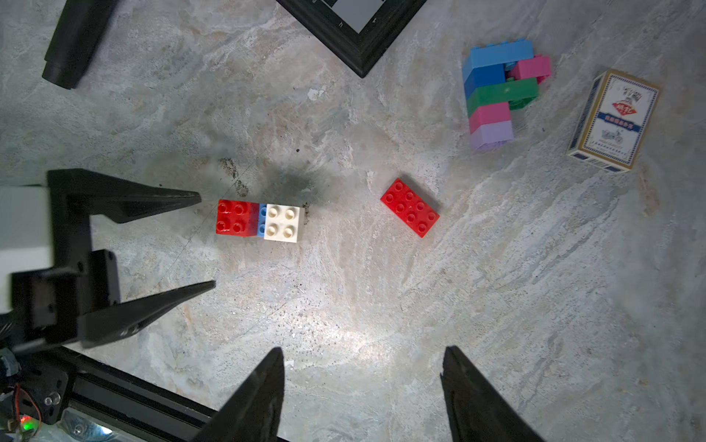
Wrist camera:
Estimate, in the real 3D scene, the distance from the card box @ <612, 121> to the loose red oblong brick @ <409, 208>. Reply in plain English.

Estimated: 23.3 cm.

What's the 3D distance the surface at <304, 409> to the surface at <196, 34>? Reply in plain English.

~45.9 cm

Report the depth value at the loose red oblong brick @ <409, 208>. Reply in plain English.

Maybe 28.0 cm.

